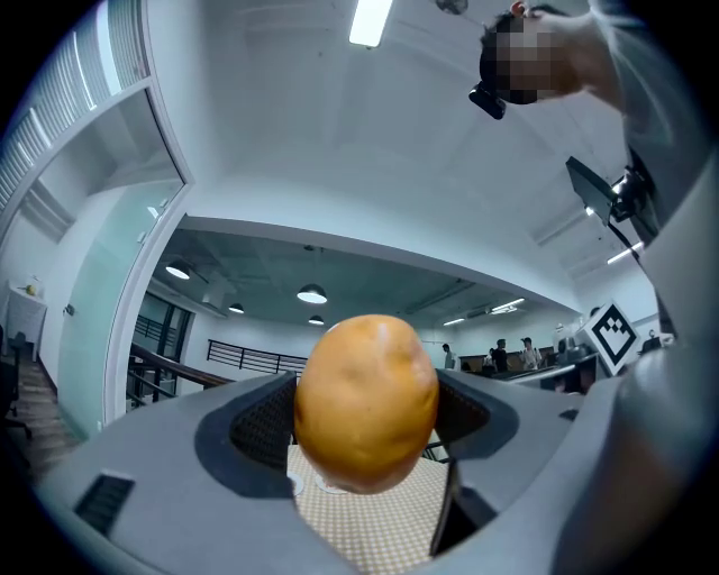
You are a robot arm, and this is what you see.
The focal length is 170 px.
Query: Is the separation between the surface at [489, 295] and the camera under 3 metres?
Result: no
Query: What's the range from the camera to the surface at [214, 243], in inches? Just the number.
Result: 136.6
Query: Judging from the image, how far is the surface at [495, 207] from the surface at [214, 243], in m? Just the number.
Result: 6.232
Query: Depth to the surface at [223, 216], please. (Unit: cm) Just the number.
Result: 114.9
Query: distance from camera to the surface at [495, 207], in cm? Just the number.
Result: 232.6
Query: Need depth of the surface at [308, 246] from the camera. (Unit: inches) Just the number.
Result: 108.8
